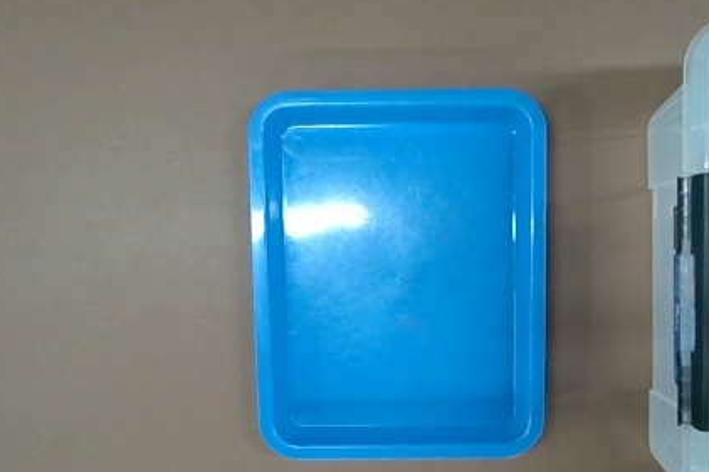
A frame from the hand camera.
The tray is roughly 26.6 cm across.
